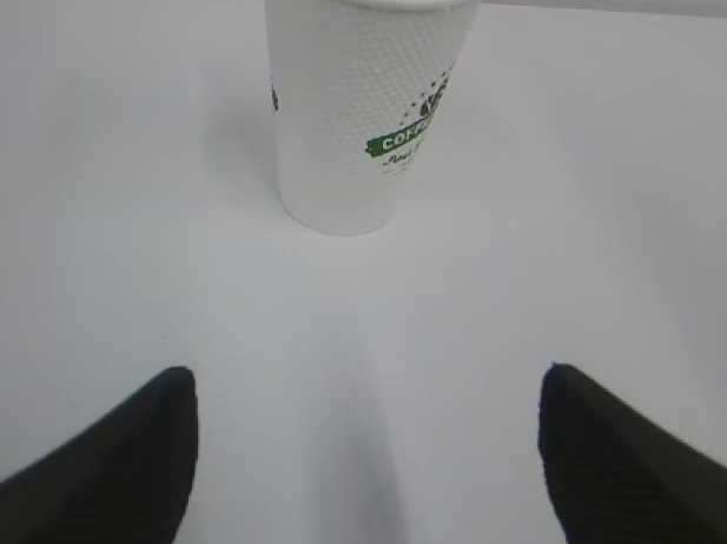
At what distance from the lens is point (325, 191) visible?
0.787 ft

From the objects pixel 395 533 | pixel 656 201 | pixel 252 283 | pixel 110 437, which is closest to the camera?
pixel 110 437

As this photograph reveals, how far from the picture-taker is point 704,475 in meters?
0.078

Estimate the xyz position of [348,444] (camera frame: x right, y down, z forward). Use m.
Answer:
(-0.005, 0.059, 0.199)

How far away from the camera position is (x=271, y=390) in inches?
8.18

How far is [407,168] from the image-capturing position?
0.248 metres

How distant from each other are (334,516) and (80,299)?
12.3 cm

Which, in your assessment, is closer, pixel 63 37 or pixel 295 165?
pixel 295 165

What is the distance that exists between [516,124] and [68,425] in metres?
0.278

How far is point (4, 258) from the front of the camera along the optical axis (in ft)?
0.741

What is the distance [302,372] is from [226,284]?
51 millimetres

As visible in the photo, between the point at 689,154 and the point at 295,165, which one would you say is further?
the point at 689,154

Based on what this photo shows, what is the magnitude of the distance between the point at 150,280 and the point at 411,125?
119 millimetres

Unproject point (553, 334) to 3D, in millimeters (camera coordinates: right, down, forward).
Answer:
(79, 26, 244)

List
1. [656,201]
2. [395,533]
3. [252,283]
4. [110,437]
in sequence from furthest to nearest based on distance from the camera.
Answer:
[656,201], [252,283], [395,533], [110,437]

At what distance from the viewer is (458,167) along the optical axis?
30.9 centimetres

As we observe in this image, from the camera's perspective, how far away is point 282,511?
18.1 cm

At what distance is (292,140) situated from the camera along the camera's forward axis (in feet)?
0.751

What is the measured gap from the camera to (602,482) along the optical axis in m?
0.091

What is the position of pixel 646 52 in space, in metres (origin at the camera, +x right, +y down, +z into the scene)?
(0.209, -0.163, 0.431)

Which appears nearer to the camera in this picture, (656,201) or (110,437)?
(110,437)

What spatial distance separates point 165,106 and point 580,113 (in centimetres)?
24.6

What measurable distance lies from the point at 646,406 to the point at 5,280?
24.9 cm
